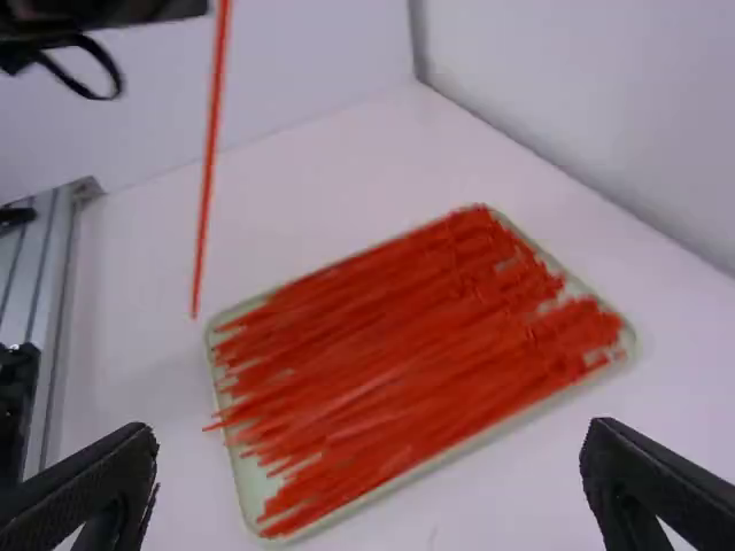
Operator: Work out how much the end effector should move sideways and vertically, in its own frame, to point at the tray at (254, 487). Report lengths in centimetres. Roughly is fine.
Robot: 10 cm left; 24 cm down
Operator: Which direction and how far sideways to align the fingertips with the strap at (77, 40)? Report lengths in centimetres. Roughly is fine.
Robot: 13 cm left
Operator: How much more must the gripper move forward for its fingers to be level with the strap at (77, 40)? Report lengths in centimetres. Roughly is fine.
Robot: 15 cm
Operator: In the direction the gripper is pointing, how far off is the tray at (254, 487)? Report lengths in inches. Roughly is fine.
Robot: 7 in
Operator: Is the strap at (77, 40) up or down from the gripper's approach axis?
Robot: up
